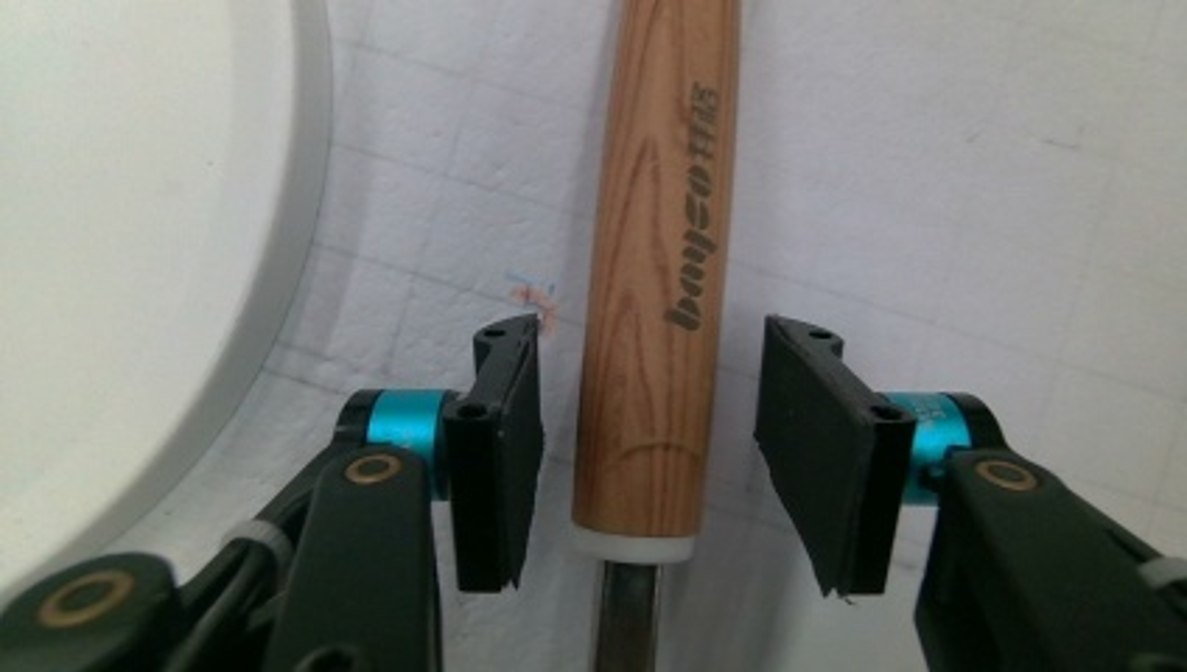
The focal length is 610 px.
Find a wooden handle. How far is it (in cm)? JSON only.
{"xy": [656, 281], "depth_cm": 9.3}
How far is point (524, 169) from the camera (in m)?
0.116
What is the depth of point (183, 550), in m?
0.116
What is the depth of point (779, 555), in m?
0.114
